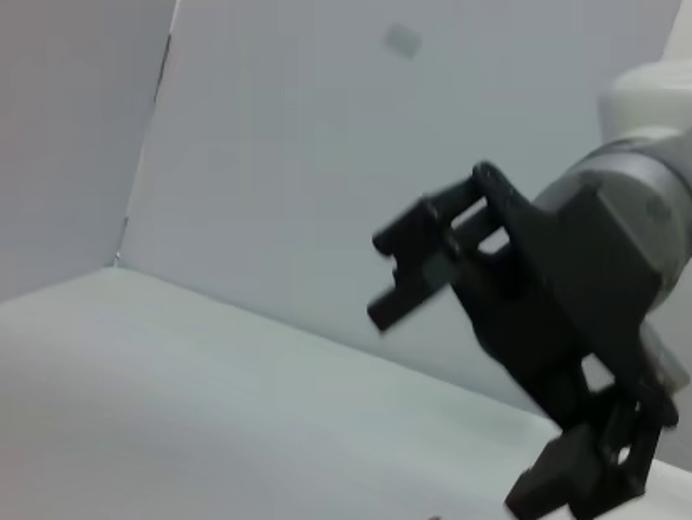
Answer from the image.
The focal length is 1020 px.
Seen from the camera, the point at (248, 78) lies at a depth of 901 mm.
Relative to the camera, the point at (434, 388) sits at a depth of 863 mm.
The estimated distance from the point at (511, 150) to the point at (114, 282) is 361 mm.
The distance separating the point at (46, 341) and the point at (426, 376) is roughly 336 mm.
